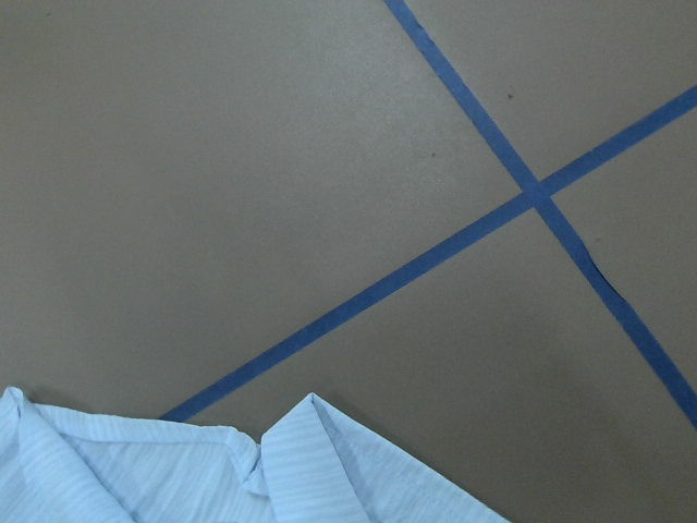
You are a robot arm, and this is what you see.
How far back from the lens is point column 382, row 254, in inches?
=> 11.3
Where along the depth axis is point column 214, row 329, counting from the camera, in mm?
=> 299
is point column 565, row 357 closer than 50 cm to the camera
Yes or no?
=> Yes.
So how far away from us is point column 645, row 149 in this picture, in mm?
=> 268
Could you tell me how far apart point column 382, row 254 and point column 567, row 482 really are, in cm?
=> 14.7
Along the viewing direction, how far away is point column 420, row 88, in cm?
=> 30.4
